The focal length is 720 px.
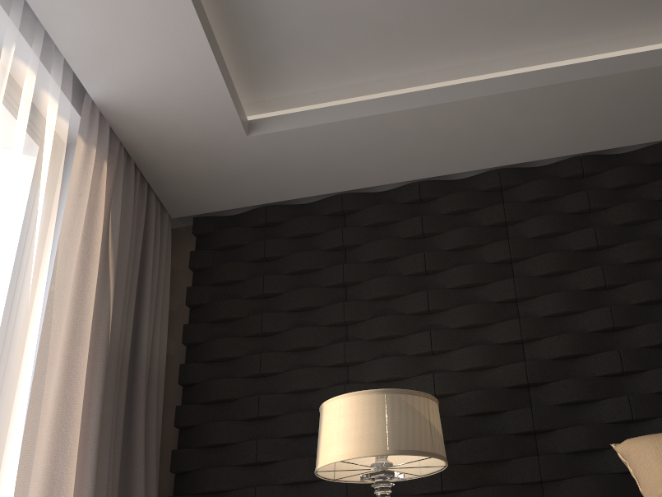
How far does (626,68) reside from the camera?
288 cm

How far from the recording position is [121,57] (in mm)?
2879

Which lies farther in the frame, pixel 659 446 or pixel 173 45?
pixel 173 45

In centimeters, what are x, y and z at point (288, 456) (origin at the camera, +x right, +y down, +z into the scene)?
(-18, 90, 318)

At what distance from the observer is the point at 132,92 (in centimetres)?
306

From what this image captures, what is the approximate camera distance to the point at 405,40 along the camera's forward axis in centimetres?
301

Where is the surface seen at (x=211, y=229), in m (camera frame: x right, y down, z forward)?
(-0.60, -0.10, 3.85)

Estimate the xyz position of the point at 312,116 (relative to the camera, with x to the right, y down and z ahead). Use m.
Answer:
(-0.08, -0.58, 3.25)

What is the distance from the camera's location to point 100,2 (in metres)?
2.65

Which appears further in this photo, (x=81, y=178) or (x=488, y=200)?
(x=488, y=200)

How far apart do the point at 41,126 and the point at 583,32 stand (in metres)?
2.13

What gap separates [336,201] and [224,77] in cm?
93

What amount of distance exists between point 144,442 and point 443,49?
205 cm

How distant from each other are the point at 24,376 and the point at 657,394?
7.69ft

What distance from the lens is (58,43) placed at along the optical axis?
2.82 meters

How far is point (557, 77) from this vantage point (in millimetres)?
2959

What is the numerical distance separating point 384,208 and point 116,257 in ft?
4.08

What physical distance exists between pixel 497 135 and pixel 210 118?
4.16ft

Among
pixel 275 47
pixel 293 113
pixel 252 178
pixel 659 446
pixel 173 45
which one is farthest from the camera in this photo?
pixel 252 178

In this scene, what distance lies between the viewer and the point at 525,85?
9.81 feet

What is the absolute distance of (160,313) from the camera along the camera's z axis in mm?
3584

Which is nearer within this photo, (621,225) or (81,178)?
(81,178)

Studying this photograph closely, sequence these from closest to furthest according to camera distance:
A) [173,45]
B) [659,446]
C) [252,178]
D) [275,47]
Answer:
[659,446], [173,45], [275,47], [252,178]
